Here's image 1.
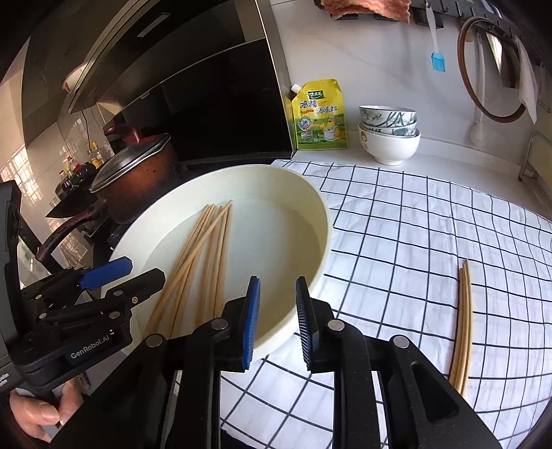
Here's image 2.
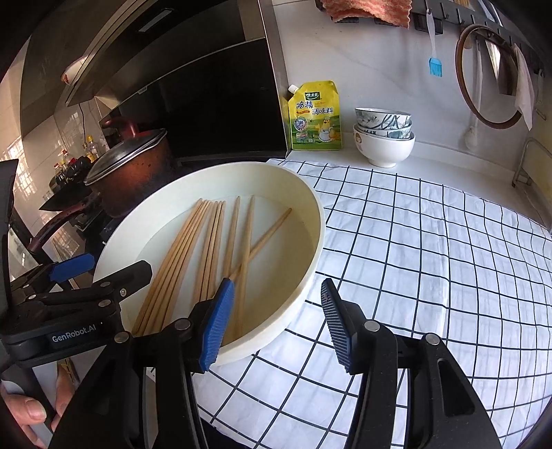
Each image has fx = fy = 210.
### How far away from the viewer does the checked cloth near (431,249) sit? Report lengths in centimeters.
22.9

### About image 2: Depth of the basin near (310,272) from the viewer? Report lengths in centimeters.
14.9

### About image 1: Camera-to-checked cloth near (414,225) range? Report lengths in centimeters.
25.7

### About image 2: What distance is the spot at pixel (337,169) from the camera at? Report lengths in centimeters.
37.7

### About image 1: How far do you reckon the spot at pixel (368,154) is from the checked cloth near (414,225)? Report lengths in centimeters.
23.5

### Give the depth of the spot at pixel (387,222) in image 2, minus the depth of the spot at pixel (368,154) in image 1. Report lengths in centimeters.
-14.6

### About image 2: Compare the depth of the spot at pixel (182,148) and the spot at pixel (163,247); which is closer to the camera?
spot at pixel (163,247)

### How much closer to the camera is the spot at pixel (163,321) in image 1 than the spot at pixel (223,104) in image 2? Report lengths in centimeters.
23.2

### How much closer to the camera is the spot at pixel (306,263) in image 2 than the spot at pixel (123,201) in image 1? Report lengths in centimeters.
5.7

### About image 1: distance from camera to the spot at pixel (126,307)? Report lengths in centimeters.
10.0

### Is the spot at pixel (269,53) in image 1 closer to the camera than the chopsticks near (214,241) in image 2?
no

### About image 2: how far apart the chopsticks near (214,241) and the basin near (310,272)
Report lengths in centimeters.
15.8

